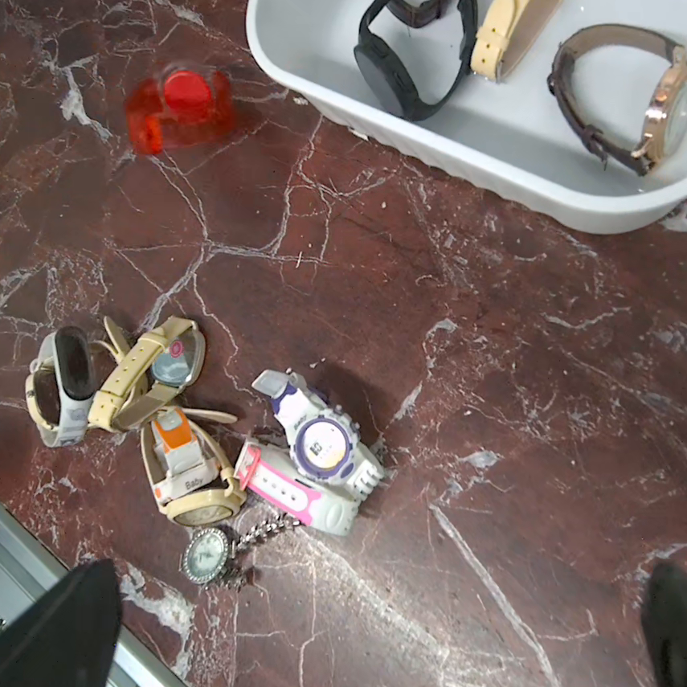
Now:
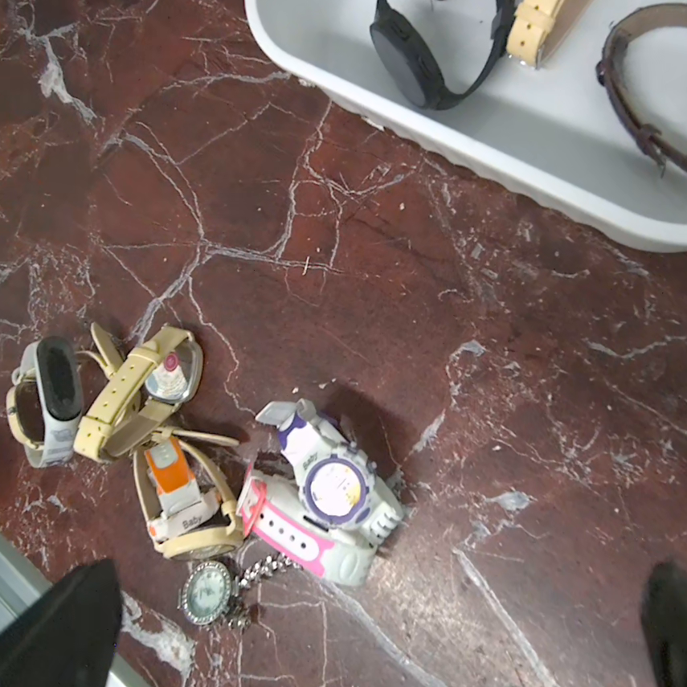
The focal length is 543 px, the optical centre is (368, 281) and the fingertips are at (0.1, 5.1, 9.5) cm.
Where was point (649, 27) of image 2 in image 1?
[591, 46]
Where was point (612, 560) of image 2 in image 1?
[570, 507]
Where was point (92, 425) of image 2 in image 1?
[105, 397]
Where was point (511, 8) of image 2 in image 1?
[473, 31]
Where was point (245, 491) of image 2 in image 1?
[242, 456]
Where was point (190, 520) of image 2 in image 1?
[191, 481]
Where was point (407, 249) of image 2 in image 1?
[388, 242]
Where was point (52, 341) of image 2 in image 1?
[69, 330]
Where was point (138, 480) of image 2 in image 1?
[144, 452]
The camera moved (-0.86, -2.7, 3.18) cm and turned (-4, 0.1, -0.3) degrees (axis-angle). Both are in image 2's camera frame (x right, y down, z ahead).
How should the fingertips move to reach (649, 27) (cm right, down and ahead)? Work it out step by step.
Same point in image 1: (591, 46)
Lens distortion: small
Corrected for the turn = (591, 46) rotated by (4, -0.1, 0.3) degrees = (599, 1)
Parallax in x = 599 - 649 = -50 px
Pixels from centre = 599 - 368 = 231 px
Depth = (focal length · move right - pixels from centre · move ahead) / parallax = (543 · (-0.86) - 231 · 3.18) / (-50) = (-466.98 - 734.58) / (-50) = -1201.56 / (-50) = 24.0 cm
Right of the camera ≈ 12.4 cm
Down from the camera ≈ -10.5 cm
Offset = (right, down, depth) - fingertips = (12.4, -10.5, 24.0) - (0.1, 5.1, 9.5) = (12.3, -15.6, 14.5) cm
Between the fingers? no
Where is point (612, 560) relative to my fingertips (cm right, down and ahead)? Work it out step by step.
Same point in image 1: (570, 507)
Lens distortion: small
Corrected for the turn = (570, 507) rotated by (4, -0.1, 0.3) degrees = (563, 465)
Parallax in y = 465 - 560 = -95 px
Pixels from centre = 465 - 281 = 184 px
Depth = (focal length · move down - pixels from centre · move ahead) / parallax = (543 · (-2.7) - 184 · 3.18) / (-95) = (-1466.1 - 585.12) / (-95) = -2051.22 / (-95) = 21.6 cm
Right of the camera ≈ 9.8 cm
Down from the camera ≈ 10.4 cm
Offset = (right, down, depth) - fingertips = (9.8, 10.4, 21.6) - (0.1, 5.1, 9.5) = (9.7, 5.3, 12.1) cm
Between the fingers? no
